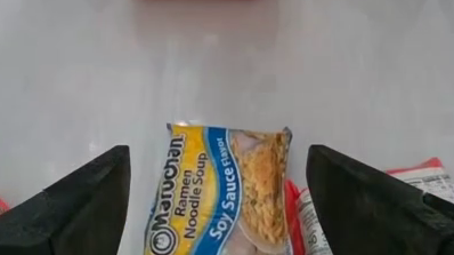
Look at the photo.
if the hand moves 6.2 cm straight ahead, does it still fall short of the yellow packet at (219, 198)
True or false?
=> True.
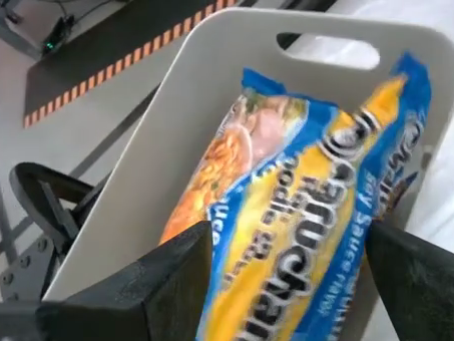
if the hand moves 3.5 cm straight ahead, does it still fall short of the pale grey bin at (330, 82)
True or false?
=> True.
